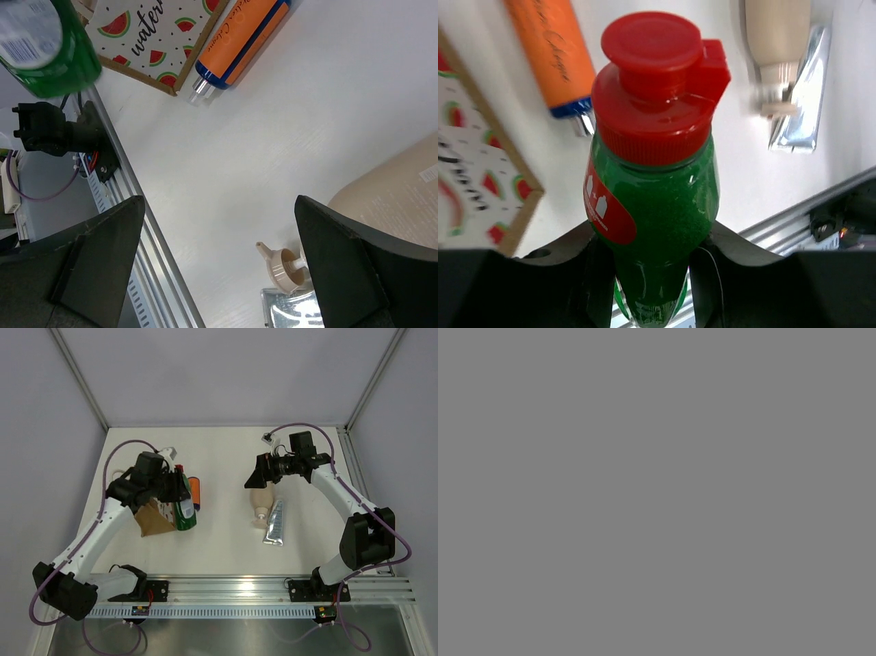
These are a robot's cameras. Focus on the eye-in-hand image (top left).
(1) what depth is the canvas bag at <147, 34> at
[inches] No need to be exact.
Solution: Looks like 15 inches.
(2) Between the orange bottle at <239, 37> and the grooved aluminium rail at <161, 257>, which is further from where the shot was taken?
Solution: The grooved aluminium rail lies farther out.
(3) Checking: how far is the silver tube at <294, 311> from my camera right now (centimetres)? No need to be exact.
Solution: Approximately 28 centimetres.
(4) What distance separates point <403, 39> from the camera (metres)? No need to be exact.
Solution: Close to 0.26 metres.
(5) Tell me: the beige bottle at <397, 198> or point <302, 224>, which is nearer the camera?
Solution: The nearer one is point <302, 224>.
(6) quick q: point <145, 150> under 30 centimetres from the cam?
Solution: No
